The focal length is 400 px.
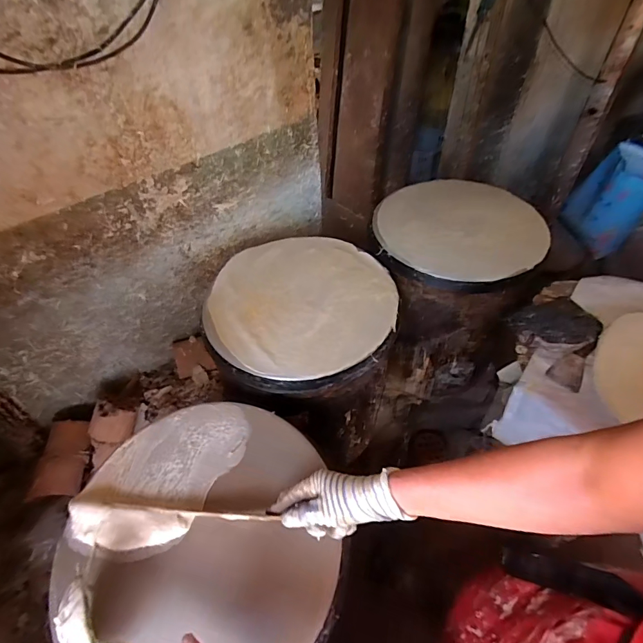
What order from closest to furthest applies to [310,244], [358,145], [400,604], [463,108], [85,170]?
[85,170] → [310,244] → [400,604] → [463,108] → [358,145]

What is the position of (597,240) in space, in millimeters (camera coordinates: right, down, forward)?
(1108, -328, 1660)

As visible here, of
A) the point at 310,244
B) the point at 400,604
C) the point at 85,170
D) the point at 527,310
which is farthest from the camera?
the point at 400,604

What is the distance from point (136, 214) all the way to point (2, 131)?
0.251 m

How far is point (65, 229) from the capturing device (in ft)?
2.410

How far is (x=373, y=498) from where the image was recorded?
44.4 cm

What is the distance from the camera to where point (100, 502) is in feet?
1.750

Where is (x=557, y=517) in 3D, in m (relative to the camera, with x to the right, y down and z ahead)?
(0.212, 0.176, 0.376)

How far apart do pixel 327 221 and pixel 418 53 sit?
898mm

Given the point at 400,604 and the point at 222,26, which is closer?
the point at 222,26

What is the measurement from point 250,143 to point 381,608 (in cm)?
123.3

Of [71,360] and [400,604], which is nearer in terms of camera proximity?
[71,360]

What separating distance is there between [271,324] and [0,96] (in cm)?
54.8

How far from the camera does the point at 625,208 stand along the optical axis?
1572 mm

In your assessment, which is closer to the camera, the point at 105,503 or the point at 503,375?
the point at 105,503

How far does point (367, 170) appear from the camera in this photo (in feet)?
6.350

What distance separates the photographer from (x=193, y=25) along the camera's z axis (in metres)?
0.663

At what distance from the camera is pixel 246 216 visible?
98.7cm

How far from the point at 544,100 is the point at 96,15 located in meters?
1.662

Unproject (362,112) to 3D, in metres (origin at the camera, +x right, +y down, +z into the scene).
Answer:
(0.189, -0.987, 1.877)

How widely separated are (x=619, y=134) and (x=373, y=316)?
1.560 meters

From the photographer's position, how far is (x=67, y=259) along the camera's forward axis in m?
0.769

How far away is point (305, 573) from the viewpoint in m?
0.488
